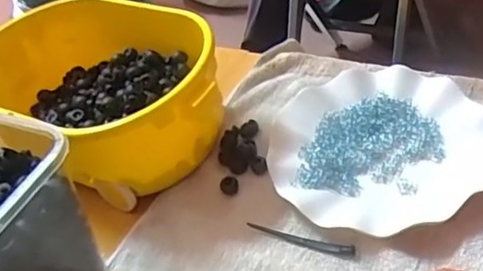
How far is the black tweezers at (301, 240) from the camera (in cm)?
44.4
